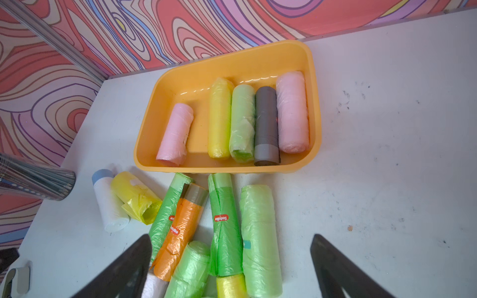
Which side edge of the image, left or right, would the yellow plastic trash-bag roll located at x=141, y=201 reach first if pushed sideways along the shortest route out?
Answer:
left
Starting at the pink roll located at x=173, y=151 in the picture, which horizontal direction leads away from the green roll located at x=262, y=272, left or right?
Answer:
left
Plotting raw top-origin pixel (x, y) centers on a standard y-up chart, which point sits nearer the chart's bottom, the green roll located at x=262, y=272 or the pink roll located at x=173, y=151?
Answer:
the pink roll
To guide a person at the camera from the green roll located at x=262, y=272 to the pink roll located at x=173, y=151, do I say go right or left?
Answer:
left
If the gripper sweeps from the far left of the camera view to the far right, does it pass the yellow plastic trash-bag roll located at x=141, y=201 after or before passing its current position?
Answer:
before
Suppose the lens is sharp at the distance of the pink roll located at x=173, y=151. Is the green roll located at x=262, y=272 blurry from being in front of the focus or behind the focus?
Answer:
in front of the focus
